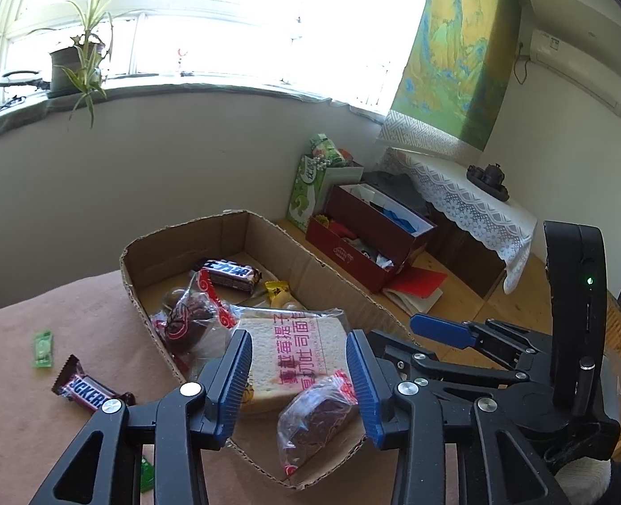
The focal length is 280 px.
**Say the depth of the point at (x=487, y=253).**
113.2 centimetres

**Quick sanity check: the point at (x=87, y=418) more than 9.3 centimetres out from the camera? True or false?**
true

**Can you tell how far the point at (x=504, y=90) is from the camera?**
144.1 centimetres

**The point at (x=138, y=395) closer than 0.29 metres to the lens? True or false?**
true

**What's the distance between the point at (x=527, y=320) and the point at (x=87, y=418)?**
136.3 centimetres

